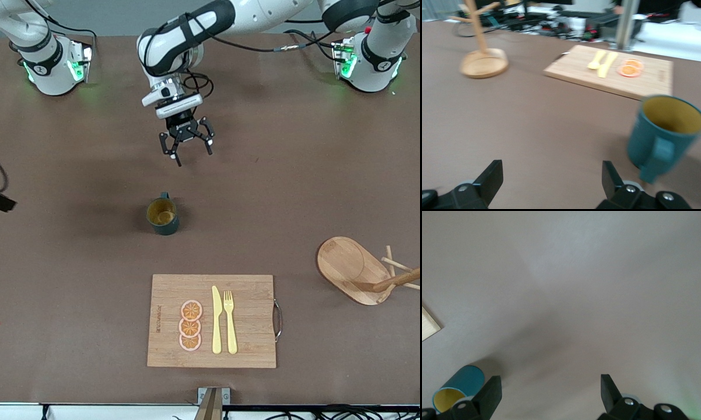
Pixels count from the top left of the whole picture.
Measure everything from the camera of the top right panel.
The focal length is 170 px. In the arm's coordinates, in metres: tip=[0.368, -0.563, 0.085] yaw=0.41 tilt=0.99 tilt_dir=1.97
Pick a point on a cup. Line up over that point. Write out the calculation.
Cup: pixel (664, 132)
Going straight down, the gripper lands at: (555, 208)
Error right in the image ≈ 0.135 m
Error up in the image ≈ 0.049 m
Image right, in the arm's axes = (cos(yaw), sin(yaw)) = (cos(0.41), sin(0.41)) = (0.917, 0.399)
Image up, in the arm's axes = (-sin(yaw), cos(yaw)) = (-0.399, 0.917)
Move = error right × image right + error up × image up = 0.135 × (0.917, 0.399) + 0.049 × (-0.399, 0.917) = (0.104, 0.099) m
Goal = tip + move = (0.368, -0.563) + (0.104, 0.099) = (0.472, -0.464) m
Length of the move = √(0.104² + 0.099²) = 0.144 m
Lined up before moving (within 0.02 m)? 0.144 ≥ 0.02, so no
